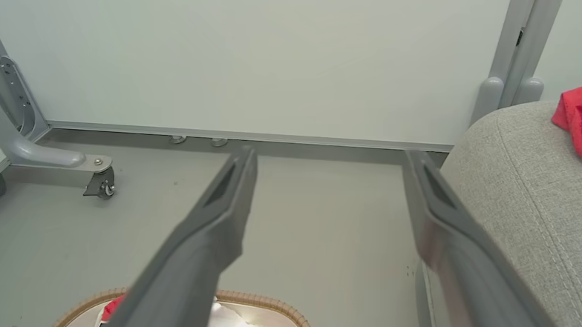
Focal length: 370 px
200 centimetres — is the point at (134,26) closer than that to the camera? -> Yep
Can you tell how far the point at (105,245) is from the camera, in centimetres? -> 64.6 centimetres
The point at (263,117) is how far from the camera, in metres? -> 0.746 metres
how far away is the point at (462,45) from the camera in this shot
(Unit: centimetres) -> 58.3 centimetres
